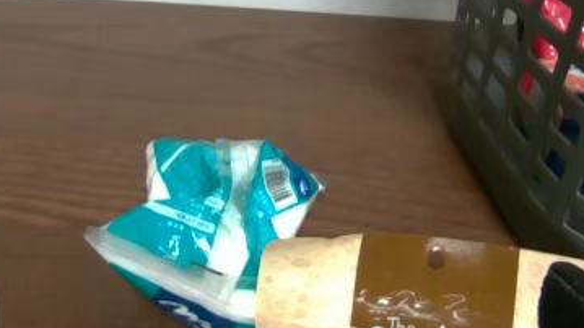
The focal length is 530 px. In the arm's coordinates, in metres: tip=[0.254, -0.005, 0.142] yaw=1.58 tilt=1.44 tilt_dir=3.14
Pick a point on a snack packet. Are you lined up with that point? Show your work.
Snack packet: at (233, 194)
Spot straight below the gripper: below the picture
Error right in the picture ~ 0.001 m
Error up in the picture ~ 0.141 m
Picture right, in the arm's axes = (cos(yaw), sin(yaw)) = (cos(1.58), sin(1.58)) = (-0.009, 1.000)
Picture up, in the arm's axes = (-sin(yaw), cos(yaw)) = (-1.000, -0.009)
Move = error right * picture right + error up * picture up = 0.001 * (-0.009, 1.000) + 0.141 * (-1.000, -0.009) = (-0.141, 0.000) m
Target = tip + move = (0.254, -0.005) + (-0.141, 0.000) = (0.113, -0.005) m
Length of the move = sqrt((-0.141)**2 + 0.000**2) = 0.141 m
Lined up (within 0.02 m)? 0.141 >= 0.02, so no
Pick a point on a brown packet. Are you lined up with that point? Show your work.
Brown packet: at (396, 319)
Spot straight below the gripper: below the picture
Error right in the picture ~ 0.074 m
Error up in the picture ~ 0.080 m
Picture right, in the arm's axes = (cos(yaw), sin(yaw)) = (cos(1.58), sin(1.58)) = (-0.009, 1.000)
Picture up, in the arm's axes = (-sin(yaw), cos(yaw)) = (-1.000, -0.009)
Move = error right * picture right + error up * picture up = 0.074 * (-0.009, 1.000) + 0.080 * (-1.000, -0.009) = (-0.081, 0.073) m
Target = tip + move = (0.254, -0.005) + (-0.081, 0.073) = (0.173, 0.068) m
Length of the move = sqrt((-0.081)**2 + 0.073**2) = 0.109 m
Lined up (within 0.02 m)? 0.109 >= 0.02, so no
